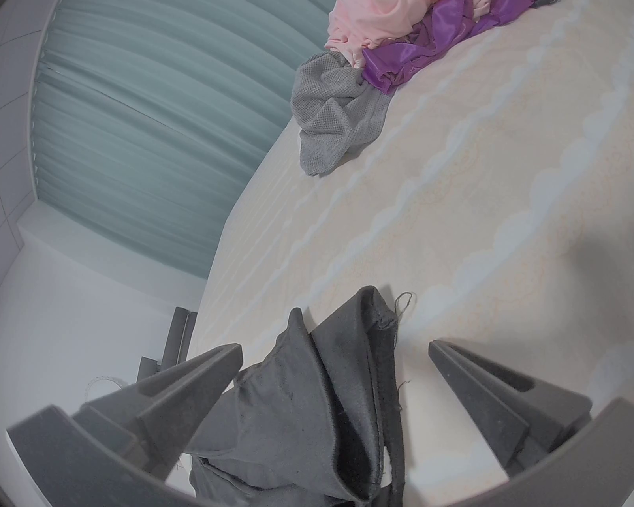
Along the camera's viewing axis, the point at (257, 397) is 193 millimeters out.
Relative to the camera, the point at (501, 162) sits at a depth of 85 millimeters.
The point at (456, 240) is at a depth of 100 millimeters.
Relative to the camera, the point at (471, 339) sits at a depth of 77 millimeters.
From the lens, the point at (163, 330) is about 1949 millimeters away.
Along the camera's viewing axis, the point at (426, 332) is 97 millimeters out.
